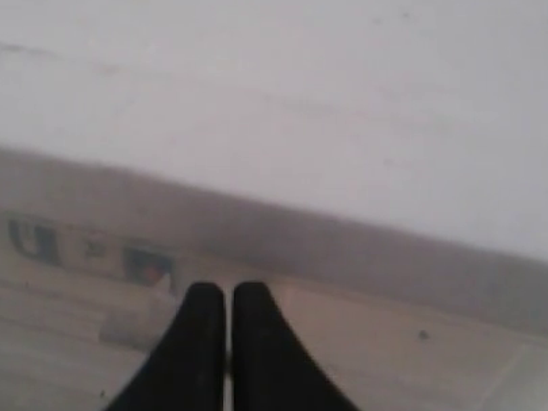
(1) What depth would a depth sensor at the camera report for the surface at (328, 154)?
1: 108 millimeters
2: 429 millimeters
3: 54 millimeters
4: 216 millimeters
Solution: 1: 108 millimeters
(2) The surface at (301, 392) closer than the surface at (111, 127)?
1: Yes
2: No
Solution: 1: Yes
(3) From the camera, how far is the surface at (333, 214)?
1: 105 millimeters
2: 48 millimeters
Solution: 1: 105 millimeters
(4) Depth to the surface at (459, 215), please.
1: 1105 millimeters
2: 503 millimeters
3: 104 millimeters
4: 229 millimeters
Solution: 3: 104 millimeters
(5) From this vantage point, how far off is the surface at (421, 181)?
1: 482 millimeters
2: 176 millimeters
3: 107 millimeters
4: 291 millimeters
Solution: 3: 107 millimeters
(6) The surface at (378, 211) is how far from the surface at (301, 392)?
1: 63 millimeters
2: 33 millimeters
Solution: 2: 33 millimeters
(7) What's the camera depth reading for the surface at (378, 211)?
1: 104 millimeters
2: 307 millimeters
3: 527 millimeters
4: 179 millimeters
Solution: 1: 104 millimeters
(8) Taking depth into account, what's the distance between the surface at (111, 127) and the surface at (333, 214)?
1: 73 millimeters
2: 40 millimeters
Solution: 2: 40 millimeters
